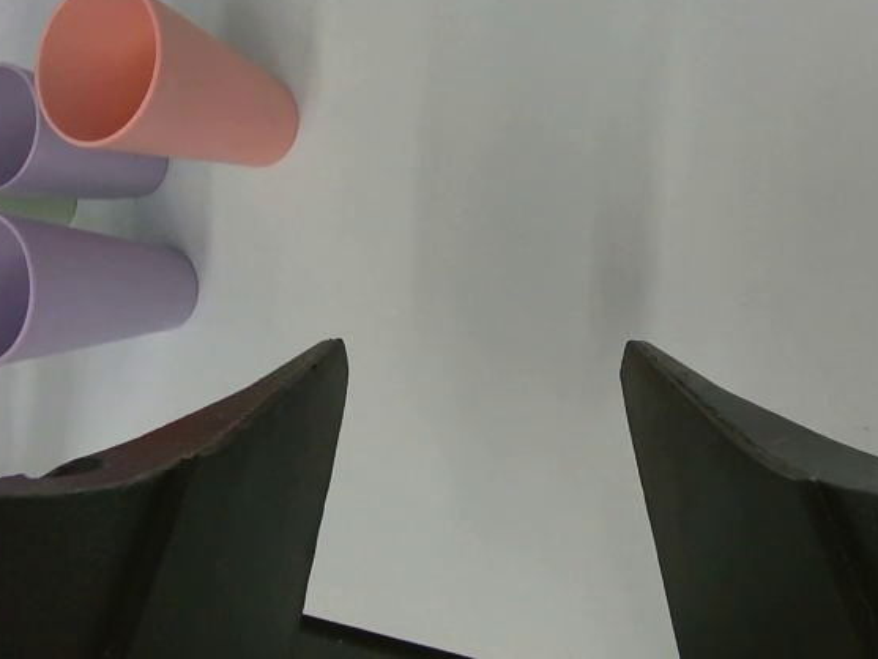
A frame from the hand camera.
**Scanning this photo from top to bottom, which do you reach first, the salmon-pink cup or the lavender plastic tumbler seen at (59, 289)?
a) the salmon-pink cup
b) the lavender plastic tumbler**
a)

**In the camera's view, which way, right or left, should the lavender plastic tumbler be pushed to move it toward the gripper?
a) left
b) right**
b)

**If you had to point to where the salmon-pink cup is, would you point right or left of centre?
a) left
b) right**
a)

**If the robot's leftward approach in the camera view was meant to end in line with the salmon-pink cup, which error did it make, stopped short or overshot?
a) overshot
b) stopped short**
b)

